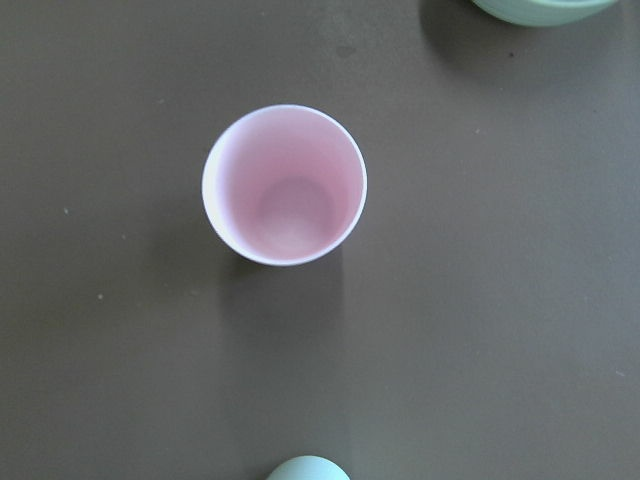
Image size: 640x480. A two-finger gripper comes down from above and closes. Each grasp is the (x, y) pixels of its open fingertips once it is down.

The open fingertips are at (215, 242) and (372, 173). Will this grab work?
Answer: Yes

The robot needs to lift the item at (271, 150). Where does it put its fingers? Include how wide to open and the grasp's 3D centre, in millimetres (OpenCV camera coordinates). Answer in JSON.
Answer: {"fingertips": [[208, 226], [370, 168]], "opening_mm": 90, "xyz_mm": [-16, -22, 242]}

